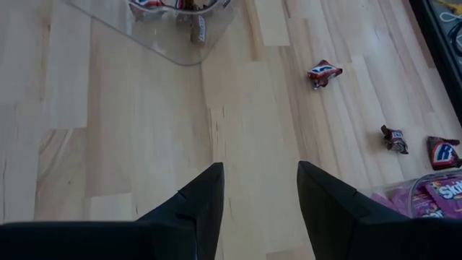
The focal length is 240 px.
Lining my fingers up with the candy @ column 325, row 71 takes a sideways move of 11.4 centimeters to the right.
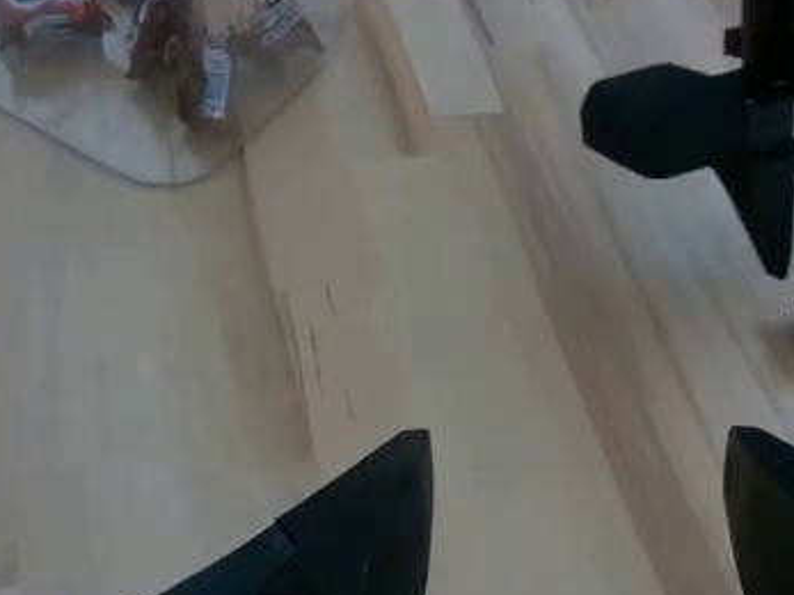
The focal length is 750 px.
Lining my fingers up with the candy @ column 51, row 19 takes a sideways move of 19.8 centimeters to the left.
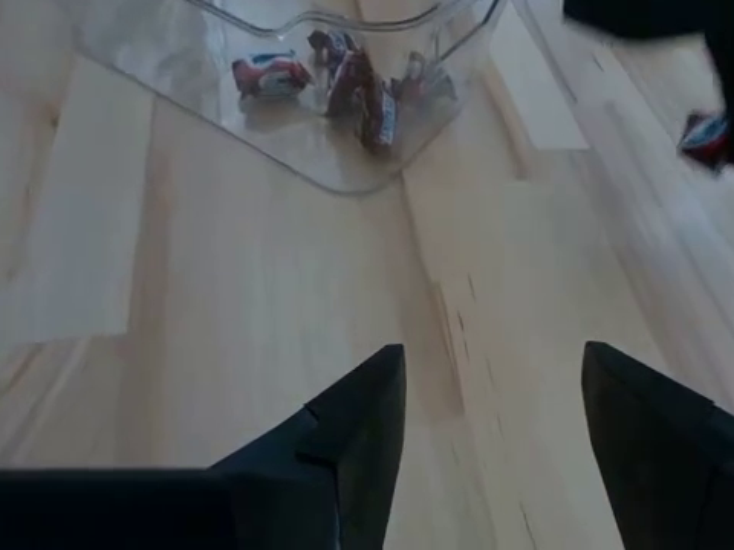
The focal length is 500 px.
Lining my fingers up with the candy @ column 272, row 77 takes a sideways move of 10.8 centimeters to the left.
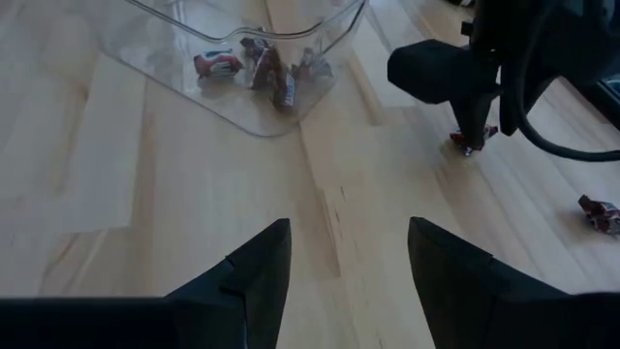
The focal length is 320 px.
Lining my fingers up with the candy @ column 216, row 63 takes a sideways move of 10.4 centimeters to the left.
